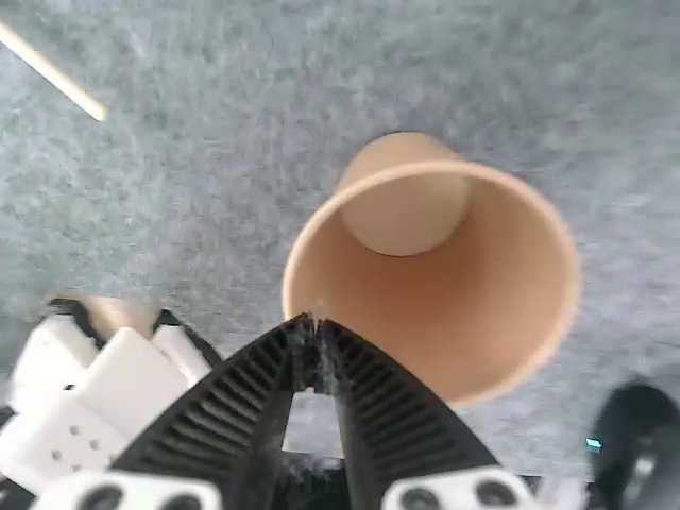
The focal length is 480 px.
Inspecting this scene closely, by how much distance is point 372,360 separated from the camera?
0.368 ft

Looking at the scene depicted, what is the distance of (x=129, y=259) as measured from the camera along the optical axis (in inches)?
8.68

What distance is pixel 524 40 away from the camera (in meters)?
0.169

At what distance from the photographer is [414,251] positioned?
207 millimetres

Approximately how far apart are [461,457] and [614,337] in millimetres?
173

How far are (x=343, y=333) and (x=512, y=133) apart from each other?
0.111 meters

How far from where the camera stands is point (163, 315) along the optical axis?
23.3 centimetres

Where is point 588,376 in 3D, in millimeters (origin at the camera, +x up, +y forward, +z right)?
(-59, 235, 116)

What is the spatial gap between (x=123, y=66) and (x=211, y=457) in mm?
157

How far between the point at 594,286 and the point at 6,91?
258 millimetres

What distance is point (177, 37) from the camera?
0.175 metres

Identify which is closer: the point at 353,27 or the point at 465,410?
the point at 353,27

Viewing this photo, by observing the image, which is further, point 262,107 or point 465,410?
point 465,410

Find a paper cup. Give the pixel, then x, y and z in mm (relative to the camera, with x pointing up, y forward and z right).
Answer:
(425, 276), at (-9, 197, 31)

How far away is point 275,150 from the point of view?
7.55 inches

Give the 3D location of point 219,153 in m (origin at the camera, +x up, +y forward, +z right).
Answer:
(0.041, 0.194, -0.053)

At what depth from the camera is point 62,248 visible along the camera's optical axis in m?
0.220

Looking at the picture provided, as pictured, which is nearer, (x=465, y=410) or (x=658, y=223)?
(x=658, y=223)
